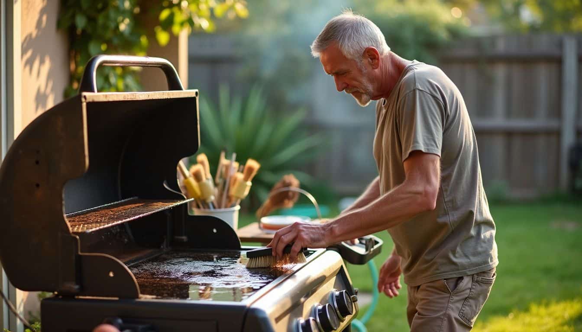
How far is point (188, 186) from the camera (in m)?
2.867
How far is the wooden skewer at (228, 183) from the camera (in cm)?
300.2
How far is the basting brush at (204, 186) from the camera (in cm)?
289.5
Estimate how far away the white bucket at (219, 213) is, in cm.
293.8
